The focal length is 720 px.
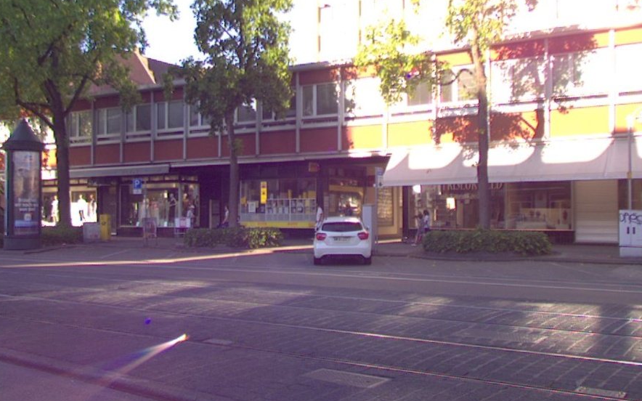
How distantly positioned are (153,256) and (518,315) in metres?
20.9

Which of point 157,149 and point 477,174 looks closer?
point 477,174

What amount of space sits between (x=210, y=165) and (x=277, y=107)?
7.38 m

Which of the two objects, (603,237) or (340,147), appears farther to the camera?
(340,147)

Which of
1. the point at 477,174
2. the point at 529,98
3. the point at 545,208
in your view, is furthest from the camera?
the point at 545,208

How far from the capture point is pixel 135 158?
3842cm

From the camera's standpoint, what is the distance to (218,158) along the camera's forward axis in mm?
35581

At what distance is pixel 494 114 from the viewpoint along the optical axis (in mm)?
28994

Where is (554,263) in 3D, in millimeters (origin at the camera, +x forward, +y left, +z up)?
(22229, -6929, -1817)

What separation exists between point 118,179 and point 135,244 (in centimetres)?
456

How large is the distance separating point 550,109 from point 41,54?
23.6 meters

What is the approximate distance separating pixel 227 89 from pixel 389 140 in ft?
25.3

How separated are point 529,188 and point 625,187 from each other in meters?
5.39

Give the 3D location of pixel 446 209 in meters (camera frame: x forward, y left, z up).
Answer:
(35.03, -5.92, -0.43)

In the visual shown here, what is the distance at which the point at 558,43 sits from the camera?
27665 millimetres

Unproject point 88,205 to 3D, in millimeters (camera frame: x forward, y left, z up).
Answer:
(51323, 16806, -360)

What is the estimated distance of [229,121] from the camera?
30290 mm

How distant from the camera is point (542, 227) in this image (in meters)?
30.3

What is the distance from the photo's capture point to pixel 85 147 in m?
40.5

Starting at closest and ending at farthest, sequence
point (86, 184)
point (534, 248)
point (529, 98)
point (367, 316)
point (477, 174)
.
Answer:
point (367, 316), point (534, 248), point (477, 174), point (529, 98), point (86, 184)

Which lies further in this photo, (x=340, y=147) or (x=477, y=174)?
(x=340, y=147)

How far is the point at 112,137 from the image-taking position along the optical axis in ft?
130

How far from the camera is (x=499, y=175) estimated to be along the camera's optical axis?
27.9 meters
